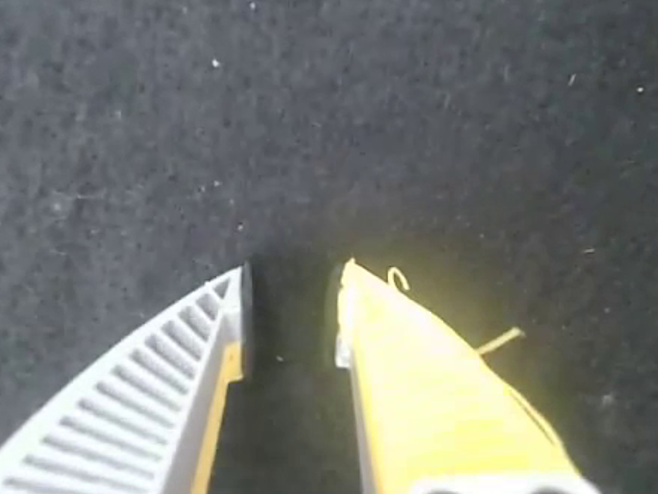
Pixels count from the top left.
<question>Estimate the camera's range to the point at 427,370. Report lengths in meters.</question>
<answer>I'd estimate 0.102 m.</answer>
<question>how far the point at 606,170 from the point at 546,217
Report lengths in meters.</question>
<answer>Estimated: 0.015 m.</answer>
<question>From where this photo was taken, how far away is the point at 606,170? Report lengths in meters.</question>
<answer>0.138 m or so.</answer>
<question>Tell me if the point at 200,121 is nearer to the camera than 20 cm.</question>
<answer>Yes</answer>
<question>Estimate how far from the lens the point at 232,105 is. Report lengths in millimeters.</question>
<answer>Its depth is about 134 mm.</answer>
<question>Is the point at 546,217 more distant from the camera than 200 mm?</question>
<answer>No</answer>
